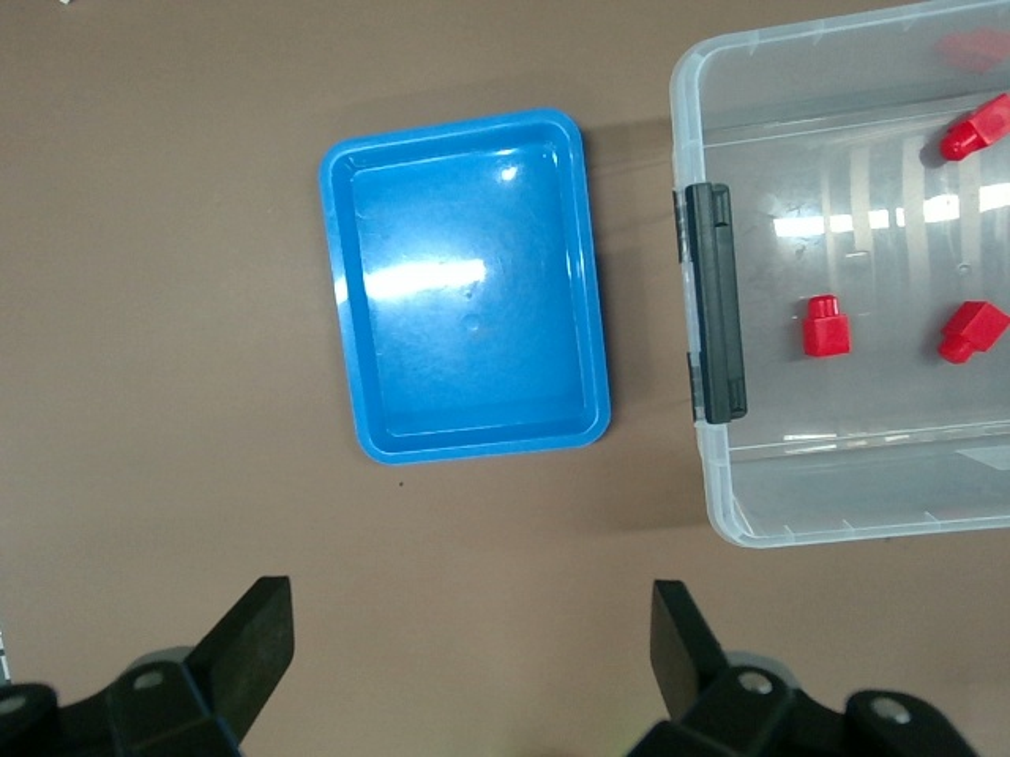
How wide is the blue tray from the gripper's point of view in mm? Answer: 261mm
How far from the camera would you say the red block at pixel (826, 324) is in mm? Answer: 578mm
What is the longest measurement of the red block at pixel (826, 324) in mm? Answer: 58mm
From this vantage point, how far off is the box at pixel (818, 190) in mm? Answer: 594mm
